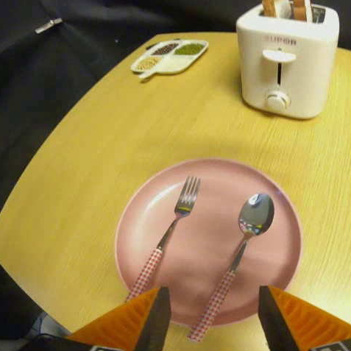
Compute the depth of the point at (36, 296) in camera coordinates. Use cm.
Approx. 30 centimeters.
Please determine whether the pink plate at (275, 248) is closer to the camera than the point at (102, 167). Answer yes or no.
Yes.
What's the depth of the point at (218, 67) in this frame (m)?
Approx. 0.46 meters.
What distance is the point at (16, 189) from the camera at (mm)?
Approx. 458 millimeters.
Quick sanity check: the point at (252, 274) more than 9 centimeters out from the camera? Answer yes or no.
Yes.
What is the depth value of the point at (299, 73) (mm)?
Approx. 246 millimeters.
